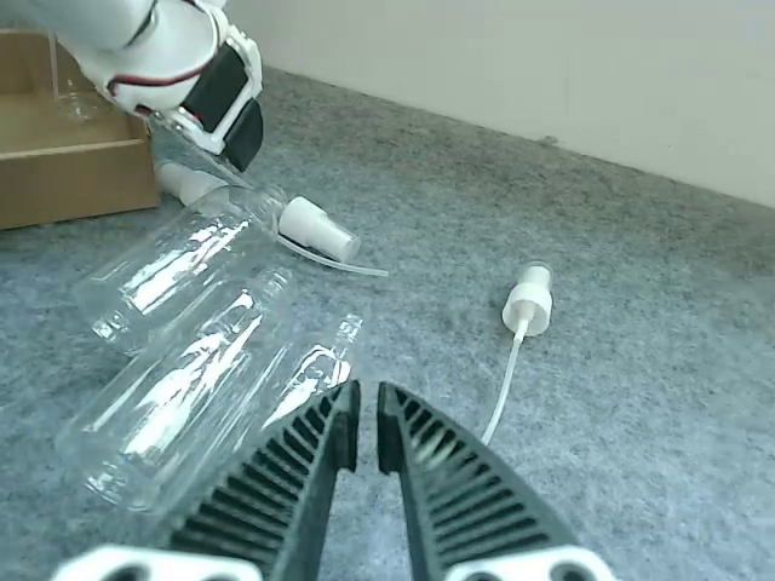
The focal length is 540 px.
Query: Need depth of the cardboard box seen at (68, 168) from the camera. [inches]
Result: ~10 in
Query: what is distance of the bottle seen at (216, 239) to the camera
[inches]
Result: ~11 in
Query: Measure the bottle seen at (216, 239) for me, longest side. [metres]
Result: ~0.11 m
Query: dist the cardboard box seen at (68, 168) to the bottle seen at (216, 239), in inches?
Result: ~3 in
